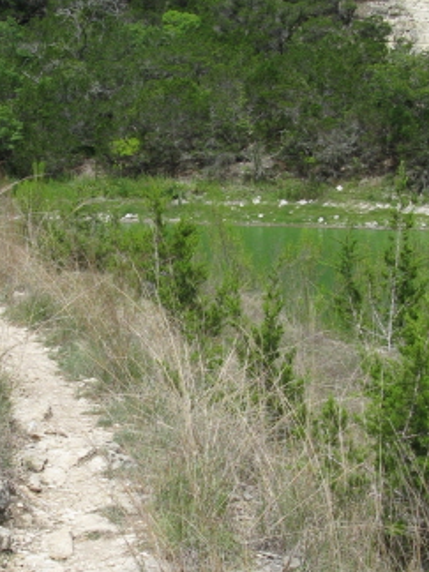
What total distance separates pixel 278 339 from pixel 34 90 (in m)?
33.9

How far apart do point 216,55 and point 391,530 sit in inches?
1558

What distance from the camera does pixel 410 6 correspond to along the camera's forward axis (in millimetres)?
46033

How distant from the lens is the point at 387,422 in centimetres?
471

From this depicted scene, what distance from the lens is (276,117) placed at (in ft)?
125

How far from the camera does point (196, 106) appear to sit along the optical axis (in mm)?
38156

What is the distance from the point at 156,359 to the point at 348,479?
4.14ft

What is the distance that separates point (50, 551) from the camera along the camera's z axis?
13.4ft

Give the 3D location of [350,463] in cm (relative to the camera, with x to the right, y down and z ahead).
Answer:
(58, 76, 462)

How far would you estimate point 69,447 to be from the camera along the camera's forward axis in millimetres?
5220

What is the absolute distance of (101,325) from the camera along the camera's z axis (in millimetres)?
7020

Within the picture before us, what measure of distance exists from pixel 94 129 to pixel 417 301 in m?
33.0

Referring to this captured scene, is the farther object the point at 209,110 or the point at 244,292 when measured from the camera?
the point at 209,110

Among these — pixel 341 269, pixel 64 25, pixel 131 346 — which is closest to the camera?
pixel 131 346

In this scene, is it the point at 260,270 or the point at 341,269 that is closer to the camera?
the point at 341,269

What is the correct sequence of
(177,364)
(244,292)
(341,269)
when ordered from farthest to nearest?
(244,292), (341,269), (177,364)

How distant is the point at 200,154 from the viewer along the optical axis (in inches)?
1512

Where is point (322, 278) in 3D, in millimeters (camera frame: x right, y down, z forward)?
(1410, -101, 14303)

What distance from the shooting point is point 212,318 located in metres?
7.11

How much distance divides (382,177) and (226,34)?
12.9 metres

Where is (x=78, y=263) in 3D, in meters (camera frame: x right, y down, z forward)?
(-1.31, -0.21, 10.28)

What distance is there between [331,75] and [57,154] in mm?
10010

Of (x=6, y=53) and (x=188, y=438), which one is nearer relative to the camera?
(x=188, y=438)
